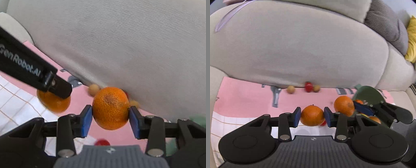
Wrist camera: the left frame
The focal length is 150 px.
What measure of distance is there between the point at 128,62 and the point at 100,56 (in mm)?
62

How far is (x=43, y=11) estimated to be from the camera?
358 mm

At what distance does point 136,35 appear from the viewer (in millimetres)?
280

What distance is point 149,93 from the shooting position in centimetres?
29.4

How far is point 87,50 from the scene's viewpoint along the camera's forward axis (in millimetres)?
328

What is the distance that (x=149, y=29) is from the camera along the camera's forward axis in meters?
0.268

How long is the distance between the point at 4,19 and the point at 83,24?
338 mm

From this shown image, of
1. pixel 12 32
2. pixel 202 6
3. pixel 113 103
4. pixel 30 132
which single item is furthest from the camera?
pixel 12 32

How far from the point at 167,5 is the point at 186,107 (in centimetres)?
20.5

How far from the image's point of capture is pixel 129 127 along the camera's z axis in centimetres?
29.1

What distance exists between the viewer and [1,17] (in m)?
0.421

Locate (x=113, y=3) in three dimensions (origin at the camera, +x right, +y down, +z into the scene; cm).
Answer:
(2.0, -16.7, 28.6)

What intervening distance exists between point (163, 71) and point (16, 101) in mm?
294

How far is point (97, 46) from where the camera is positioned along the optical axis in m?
0.316

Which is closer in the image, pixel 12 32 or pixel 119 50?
pixel 119 50

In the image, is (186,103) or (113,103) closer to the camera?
(113,103)

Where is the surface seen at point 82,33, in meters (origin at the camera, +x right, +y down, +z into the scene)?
(-0.046, -0.110, 0.324)

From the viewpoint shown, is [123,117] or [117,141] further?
[117,141]

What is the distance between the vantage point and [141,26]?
273 millimetres

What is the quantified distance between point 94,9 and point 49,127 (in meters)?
0.283

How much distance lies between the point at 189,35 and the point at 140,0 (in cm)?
11.8

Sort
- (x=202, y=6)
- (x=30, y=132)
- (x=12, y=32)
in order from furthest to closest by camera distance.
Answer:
(x=12, y=32)
(x=202, y=6)
(x=30, y=132)

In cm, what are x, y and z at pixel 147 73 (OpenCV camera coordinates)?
(8.5, -1.9, 28.6)
